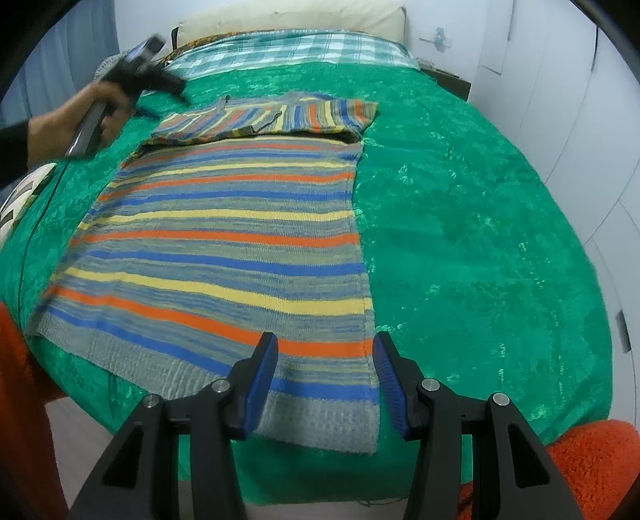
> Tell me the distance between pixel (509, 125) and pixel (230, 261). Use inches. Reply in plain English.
Measured point to point, pixel (509, 125) and pixel (230, 261) are 69.5 inches apart.
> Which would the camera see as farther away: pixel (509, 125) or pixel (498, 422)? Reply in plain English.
Between pixel (509, 125) and pixel (498, 422), the more distant from the lens is pixel (509, 125).
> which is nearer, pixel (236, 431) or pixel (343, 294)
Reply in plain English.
Of pixel (236, 431) and pixel (343, 294), nearest the camera position is pixel (236, 431).
